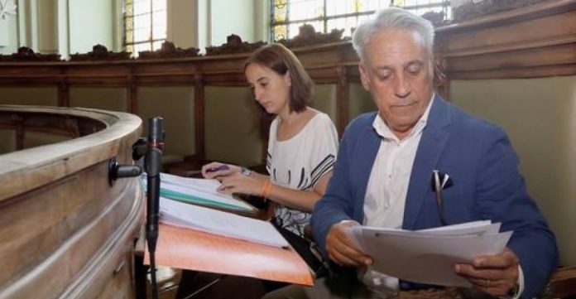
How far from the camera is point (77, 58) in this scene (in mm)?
5773

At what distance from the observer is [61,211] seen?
0.73 meters

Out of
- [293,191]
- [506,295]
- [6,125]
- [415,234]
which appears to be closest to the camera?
[415,234]

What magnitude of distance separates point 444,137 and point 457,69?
3.04 feet

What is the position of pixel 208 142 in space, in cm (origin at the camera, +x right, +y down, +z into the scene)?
(-65, -5, 466)

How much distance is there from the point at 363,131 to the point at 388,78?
207 millimetres

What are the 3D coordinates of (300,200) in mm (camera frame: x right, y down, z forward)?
(41, 174, 1969)

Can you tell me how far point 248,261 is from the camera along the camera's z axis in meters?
1.11

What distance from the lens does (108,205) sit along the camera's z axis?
981mm

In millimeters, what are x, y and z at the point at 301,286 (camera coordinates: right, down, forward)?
(36, 366, 1519)

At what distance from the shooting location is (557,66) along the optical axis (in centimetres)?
169

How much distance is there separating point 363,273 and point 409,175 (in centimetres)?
29

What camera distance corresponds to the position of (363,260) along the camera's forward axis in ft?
4.32

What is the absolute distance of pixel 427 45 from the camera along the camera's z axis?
150 centimetres

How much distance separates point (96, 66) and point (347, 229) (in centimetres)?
473

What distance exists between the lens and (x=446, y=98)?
89.6 inches

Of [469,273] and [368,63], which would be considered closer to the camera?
[469,273]

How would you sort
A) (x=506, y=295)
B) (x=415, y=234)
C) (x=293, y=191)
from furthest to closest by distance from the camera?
(x=293, y=191) > (x=506, y=295) > (x=415, y=234)

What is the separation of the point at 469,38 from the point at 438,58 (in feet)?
0.48

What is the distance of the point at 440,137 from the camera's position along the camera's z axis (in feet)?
4.74

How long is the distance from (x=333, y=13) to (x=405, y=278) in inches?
215

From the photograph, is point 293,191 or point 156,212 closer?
point 156,212
